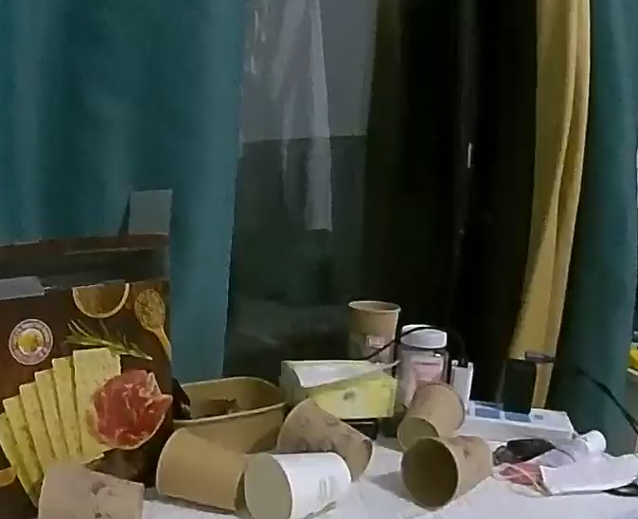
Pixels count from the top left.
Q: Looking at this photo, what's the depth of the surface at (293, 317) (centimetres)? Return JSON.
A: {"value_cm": 152.6}
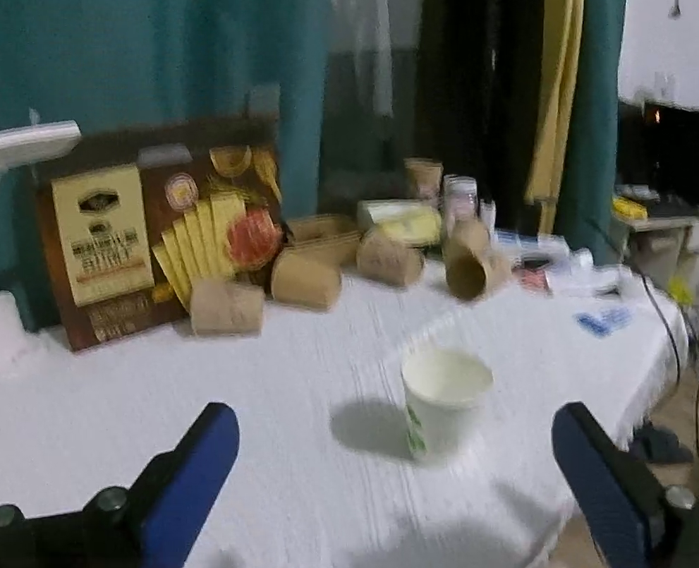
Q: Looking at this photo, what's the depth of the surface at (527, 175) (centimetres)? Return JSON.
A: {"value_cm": 113.3}
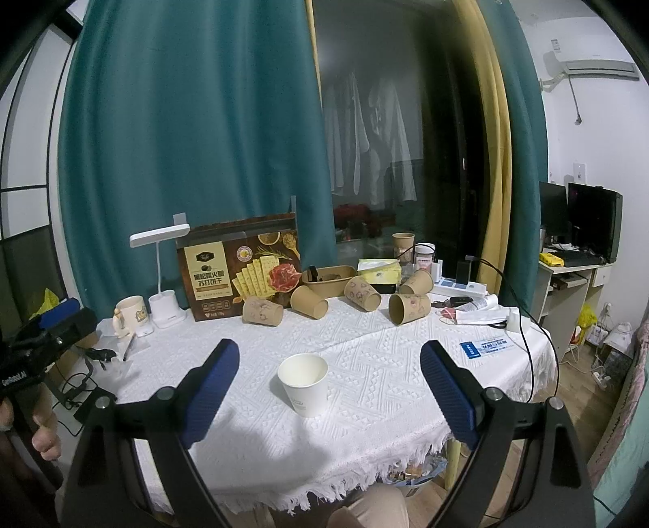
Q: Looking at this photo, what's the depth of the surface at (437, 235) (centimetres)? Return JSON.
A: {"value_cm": 127.3}
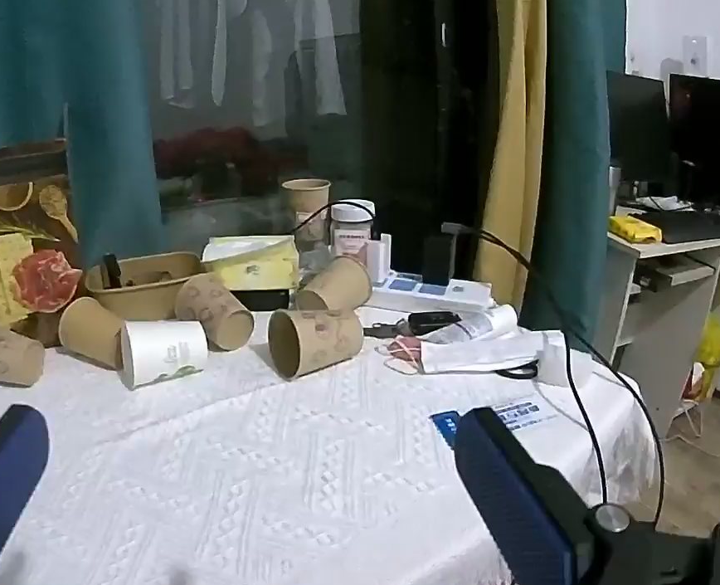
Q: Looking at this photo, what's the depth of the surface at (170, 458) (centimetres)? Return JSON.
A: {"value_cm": 40.2}
